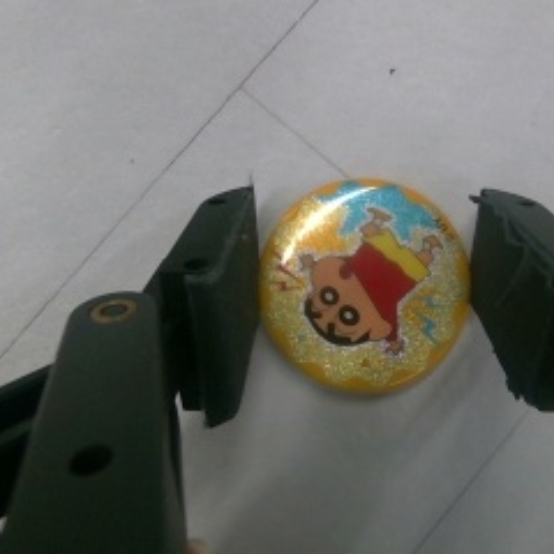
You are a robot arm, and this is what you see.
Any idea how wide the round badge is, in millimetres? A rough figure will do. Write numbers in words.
forty-two millimetres
